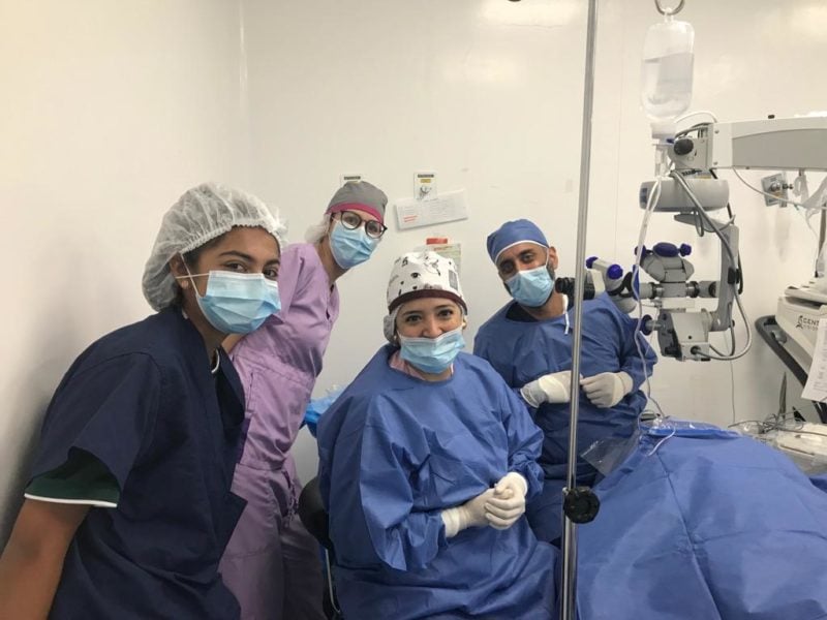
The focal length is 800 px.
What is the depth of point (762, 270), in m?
2.834
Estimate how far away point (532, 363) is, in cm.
217.5
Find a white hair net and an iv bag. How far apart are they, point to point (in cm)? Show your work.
White hair net: pixel (201, 229), depth ≈ 146.5 cm
Iv bag: pixel (667, 70), depth ≈ 190.2 cm
Difference in the image plane ≈ 108.4 cm
Depth difference = 190.2 - 146.5 = 43.7 cm
Straight-line distance = √(difference in the image plane² + depth difference²) = √(108.4² + 43.7²) = 116.9 cm
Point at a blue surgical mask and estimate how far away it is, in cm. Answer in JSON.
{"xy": [238, 301], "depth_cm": 145.6}
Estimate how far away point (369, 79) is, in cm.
258.5
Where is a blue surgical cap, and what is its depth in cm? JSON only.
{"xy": [514, 237], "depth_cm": 222.4}
